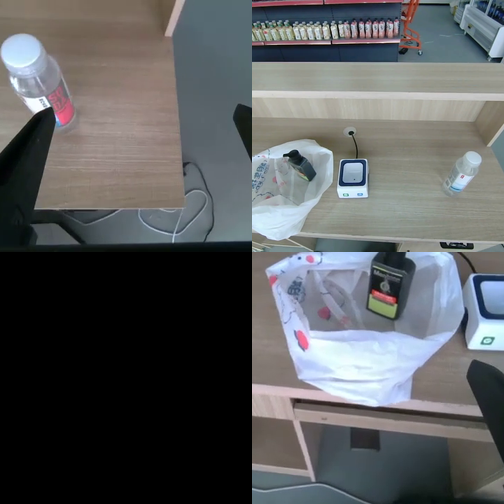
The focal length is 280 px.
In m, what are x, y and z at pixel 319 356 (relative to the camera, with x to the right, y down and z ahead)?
(-0.072, -0.026, 0.334)

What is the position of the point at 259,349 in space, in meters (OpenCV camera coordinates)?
(-0.186, -0.045, 0.418)

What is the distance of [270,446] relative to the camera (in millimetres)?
894

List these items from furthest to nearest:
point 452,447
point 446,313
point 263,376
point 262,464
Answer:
1. point 452,447
2. point 262,464
3. point 446,313
4. point 263,376

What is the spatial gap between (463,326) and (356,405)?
224 mm

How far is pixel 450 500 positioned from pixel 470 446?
21.8 cm

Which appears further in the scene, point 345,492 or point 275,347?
point 345,492

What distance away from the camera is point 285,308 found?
0.361m

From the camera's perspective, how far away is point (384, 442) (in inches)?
42.78

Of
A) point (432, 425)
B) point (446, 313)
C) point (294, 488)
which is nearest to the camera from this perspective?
point (446, 313)

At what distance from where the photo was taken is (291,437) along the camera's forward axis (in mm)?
923

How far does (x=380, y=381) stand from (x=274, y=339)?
0.195 metres

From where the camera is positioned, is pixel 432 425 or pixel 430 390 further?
pixel 432 425

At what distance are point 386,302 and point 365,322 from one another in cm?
4.8

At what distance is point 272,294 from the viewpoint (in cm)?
49.3

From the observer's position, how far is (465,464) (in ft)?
3.087

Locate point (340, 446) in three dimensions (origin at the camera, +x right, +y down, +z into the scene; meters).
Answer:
(-0.143, 0.260, 1.050)

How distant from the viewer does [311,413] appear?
487mm

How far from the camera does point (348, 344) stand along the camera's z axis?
0.327 meters

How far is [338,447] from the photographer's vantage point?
3.433ft

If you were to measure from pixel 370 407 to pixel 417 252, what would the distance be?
0.268 meters

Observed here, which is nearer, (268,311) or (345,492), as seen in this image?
(268,311)

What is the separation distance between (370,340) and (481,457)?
657 millimetres
